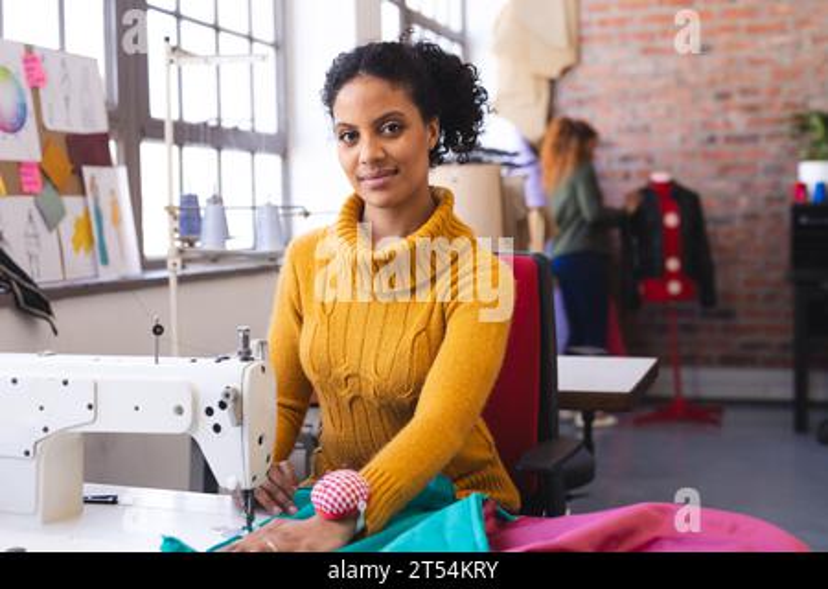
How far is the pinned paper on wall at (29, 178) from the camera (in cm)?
260.0
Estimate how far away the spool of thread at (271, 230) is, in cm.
318.2
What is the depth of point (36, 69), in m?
2.613
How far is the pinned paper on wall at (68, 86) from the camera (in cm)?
277.9
